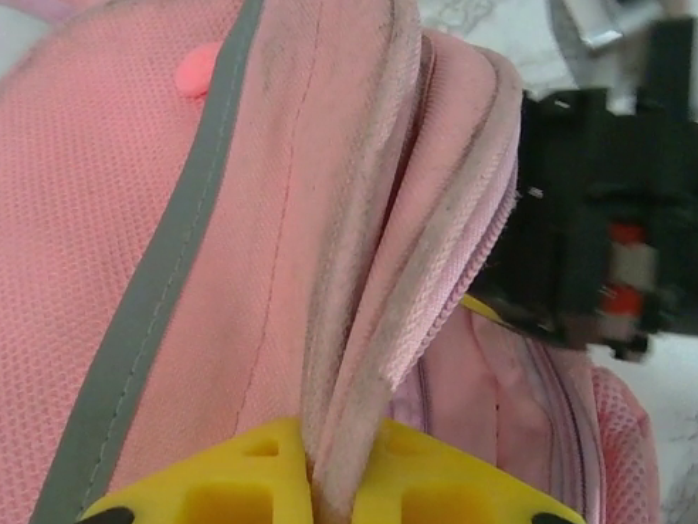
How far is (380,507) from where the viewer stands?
65 millimetres

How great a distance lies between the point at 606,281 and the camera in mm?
123

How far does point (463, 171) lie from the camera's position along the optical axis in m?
0.081

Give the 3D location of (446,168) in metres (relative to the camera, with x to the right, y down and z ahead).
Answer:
(0.014, -0.014, 0.083)

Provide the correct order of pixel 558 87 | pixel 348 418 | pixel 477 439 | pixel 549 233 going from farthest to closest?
pixel 558 87, pixel 477 439, pixel 549 233, pixel 348 418

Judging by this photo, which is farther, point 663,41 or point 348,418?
point 663,41

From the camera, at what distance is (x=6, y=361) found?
16.5 cm

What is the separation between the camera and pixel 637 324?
13.0cm

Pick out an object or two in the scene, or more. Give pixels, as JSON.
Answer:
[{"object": "bag", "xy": [158, 225]}]

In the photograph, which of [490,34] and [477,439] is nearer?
[477,439]

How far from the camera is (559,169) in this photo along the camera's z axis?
14.8 cm

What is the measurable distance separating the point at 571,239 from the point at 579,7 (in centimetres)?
8.4

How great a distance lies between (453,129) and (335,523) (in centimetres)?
5.8

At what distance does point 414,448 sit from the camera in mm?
80

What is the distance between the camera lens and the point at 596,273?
0.123 meters

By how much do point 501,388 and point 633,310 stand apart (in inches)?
4.23

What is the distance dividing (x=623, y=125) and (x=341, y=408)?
9.6cm

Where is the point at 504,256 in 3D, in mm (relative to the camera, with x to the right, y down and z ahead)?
(42, -1, 153)
